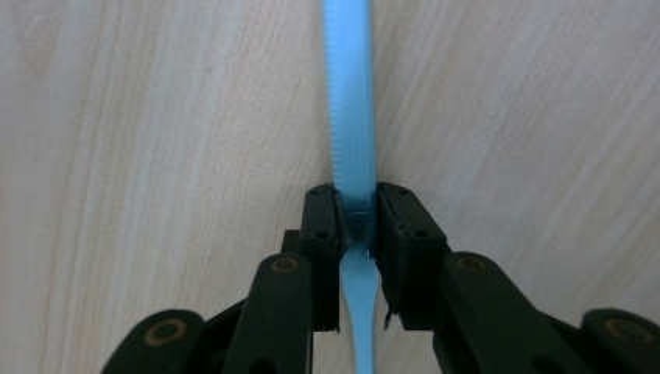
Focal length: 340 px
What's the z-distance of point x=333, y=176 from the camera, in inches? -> 3.5 in
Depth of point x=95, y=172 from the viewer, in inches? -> 4.1 in
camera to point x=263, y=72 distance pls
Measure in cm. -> 9.4 cm
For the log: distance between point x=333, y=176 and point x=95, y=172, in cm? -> 7.5 cm
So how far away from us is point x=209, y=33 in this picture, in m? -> 0.091 m
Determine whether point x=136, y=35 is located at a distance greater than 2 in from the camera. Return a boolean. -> True
